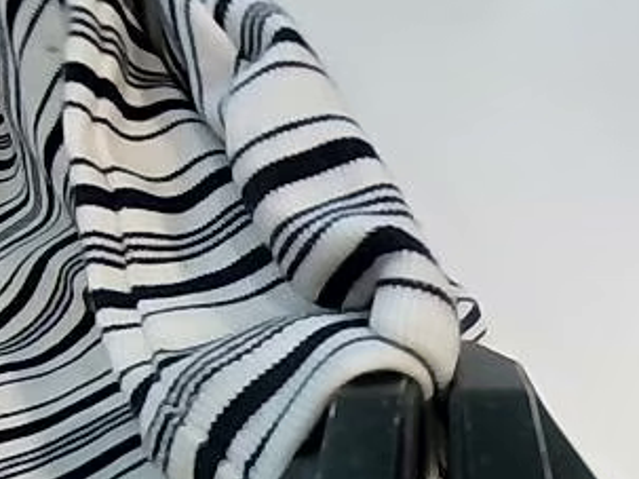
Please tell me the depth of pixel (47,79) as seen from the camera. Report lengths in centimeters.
18.6 cm or so.
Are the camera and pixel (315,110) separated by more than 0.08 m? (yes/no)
Yes.
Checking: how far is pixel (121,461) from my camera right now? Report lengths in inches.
The depth is 5.6 in.
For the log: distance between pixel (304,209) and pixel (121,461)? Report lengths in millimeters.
71 mm
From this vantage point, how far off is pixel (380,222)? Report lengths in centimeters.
I'd say 10.3 cm.
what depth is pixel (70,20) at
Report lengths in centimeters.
About 17.9 cm.
